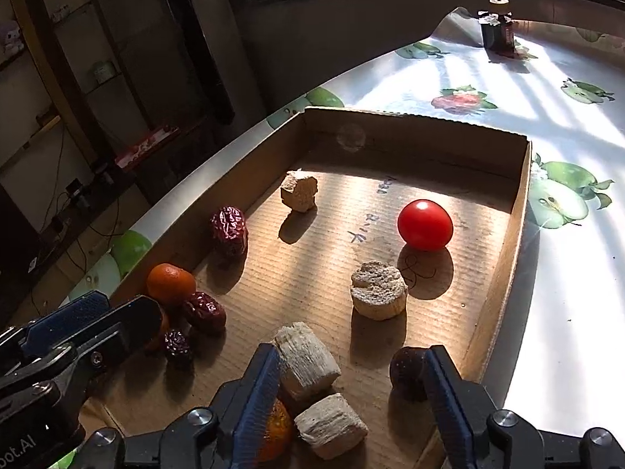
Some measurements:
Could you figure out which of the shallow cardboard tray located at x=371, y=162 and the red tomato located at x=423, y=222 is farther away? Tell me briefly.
The more distant is the shallow cardboard tray.
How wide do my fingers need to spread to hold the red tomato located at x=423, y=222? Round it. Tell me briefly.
Best guess: 3 cm.
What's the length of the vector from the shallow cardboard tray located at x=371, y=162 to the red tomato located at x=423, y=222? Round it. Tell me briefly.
11 cm or so.
